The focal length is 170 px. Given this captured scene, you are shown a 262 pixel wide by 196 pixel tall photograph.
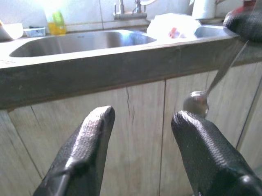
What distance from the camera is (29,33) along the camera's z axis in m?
0.704

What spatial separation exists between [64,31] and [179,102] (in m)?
0.611

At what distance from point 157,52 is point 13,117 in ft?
1.185

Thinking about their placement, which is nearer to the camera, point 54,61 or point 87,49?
point 54,61

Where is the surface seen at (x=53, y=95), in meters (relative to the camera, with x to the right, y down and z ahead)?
(-0.172, -0.004, 0.370)

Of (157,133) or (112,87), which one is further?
(157,133)

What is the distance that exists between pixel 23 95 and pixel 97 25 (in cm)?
61.8

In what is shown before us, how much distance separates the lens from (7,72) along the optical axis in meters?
0.319

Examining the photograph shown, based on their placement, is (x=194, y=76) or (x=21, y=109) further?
(x=194, y=76)

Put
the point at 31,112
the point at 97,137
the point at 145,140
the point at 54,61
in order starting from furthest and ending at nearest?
the point at 145,140
the point at 31,112
the point at 54,61
the point at 97,137

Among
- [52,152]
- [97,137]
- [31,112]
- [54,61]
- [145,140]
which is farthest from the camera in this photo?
[145,140]

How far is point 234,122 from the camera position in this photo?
66.9cm

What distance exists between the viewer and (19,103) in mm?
360

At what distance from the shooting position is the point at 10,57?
398 millimetres

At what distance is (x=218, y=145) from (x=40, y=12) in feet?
2.981

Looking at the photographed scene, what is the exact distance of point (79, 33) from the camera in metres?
0.789

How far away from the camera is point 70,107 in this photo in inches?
16.03

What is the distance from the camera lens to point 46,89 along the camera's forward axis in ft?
1.166

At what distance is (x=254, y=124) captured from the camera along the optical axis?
72.8 centimetres

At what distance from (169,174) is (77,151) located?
2.338 ft

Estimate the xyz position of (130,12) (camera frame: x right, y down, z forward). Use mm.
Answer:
(-5, -394, 773)

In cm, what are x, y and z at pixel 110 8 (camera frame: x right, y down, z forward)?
(-10.4, -44.6, 83.0)

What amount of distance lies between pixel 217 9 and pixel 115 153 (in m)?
1.004
